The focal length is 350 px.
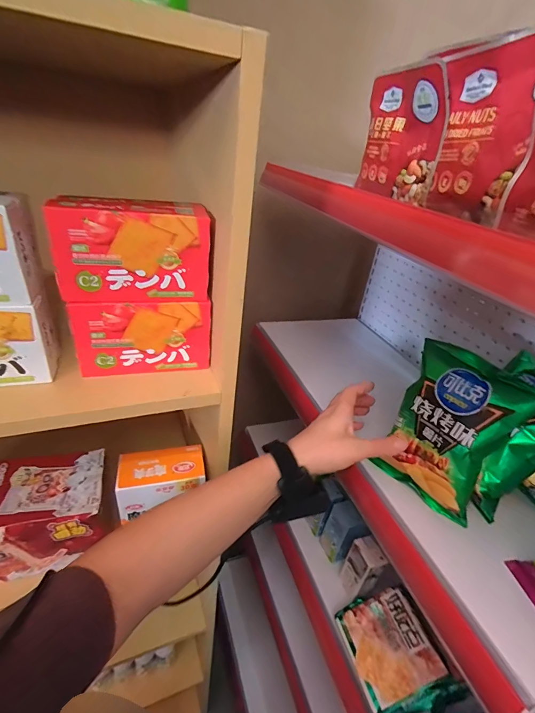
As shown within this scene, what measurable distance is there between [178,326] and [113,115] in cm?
44.6

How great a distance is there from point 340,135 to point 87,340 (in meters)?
0.718

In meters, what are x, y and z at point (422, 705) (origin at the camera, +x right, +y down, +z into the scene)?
(0.215, 0.485, 0.484)

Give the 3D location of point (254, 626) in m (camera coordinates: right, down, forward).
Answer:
(-0.042, 0.904, 1.170)

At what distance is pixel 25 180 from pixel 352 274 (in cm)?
73.2

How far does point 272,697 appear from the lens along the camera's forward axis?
1.025 metres

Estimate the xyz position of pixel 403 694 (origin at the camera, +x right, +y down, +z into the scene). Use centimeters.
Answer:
(18.9, 46.8, 48.4)

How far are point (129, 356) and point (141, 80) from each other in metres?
0.536

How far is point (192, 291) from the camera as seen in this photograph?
0.384 metres

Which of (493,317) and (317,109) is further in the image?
(317,109)

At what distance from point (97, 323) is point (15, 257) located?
90 millimetres

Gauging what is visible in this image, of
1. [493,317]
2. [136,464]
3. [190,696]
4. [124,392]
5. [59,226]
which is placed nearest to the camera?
[59,226]

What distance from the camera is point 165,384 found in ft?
1.444

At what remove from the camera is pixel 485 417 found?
1.205 ft

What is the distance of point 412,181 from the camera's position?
1.004 feet

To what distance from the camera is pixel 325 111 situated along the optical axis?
2.394 feet

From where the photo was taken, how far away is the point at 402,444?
379mm

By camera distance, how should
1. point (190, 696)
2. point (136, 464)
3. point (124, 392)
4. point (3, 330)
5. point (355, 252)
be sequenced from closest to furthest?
1. point (3, 330)
2. point (124, 392)
3. point (136, 464)
4. point (355, 252)
5. point (190, 696)

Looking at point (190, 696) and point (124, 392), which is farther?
point (190, 696)

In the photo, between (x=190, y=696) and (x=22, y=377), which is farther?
(x=190, y=696)

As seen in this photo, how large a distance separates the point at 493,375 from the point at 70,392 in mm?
480

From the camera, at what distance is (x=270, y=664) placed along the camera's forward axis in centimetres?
108.6

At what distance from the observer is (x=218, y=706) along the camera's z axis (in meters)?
1.065
